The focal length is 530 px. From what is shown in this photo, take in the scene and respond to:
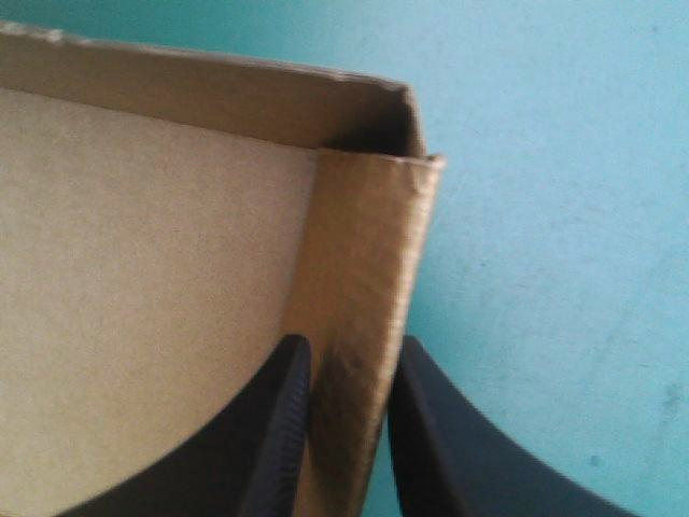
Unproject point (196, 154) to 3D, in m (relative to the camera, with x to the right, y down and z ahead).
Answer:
(-0.055, -0.029, 0.199)

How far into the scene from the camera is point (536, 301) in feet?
0.692

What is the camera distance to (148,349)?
0.674ft

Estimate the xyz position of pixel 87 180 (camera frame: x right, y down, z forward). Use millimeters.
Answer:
(-97, -20, 203)

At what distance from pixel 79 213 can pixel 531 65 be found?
0.187 metres

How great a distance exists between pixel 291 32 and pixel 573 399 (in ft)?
0.607

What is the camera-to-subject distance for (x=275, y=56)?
0.222 metres

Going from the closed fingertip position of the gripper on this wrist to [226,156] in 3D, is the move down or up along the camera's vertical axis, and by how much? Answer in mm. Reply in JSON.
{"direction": "up", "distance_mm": 61}

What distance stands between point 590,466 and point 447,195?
119 mm

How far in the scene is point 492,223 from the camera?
0.213 m

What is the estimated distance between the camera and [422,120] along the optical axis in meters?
0.216

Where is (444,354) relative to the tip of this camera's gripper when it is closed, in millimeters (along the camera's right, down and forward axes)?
(39, 16, 90)

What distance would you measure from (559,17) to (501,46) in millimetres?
25

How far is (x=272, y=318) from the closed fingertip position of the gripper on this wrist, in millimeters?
86

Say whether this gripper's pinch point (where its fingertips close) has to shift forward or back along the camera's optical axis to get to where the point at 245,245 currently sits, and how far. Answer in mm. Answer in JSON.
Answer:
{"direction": "forward", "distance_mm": 81}

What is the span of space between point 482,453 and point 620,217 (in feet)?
0.545

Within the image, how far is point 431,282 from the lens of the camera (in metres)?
0.214

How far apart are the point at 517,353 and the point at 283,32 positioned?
161mm

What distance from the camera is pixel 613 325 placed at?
20.9 centimetres

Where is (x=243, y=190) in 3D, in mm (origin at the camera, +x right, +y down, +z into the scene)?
(-38, -16, 200)

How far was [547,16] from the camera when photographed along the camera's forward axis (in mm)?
215

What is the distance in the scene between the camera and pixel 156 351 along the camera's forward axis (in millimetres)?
205
